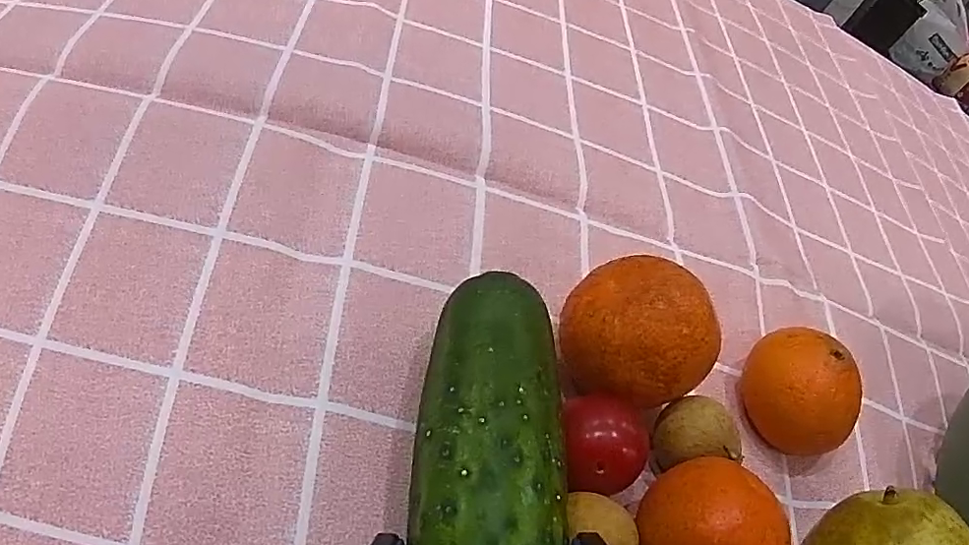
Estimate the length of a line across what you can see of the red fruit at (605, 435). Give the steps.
Actual size ~ 2.6 cm
Opposite edges: (603, 395), (610, 494)
Size in pixels = sqrt((610 - 603)**2 + (494 - 395)**2) = 99 px
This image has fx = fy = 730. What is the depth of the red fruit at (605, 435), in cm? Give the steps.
Depth = focal length * actual size / size in pixels = 730 * 2.6 / 99 = 19.2 cm
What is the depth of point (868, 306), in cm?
30.7
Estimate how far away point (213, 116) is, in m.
0.218
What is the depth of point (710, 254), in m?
0.276
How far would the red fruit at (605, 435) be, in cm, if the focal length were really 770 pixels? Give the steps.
Depth = focal length * actual size / size in pixels = 770 * 2.6 / 99 = 20.2 cm
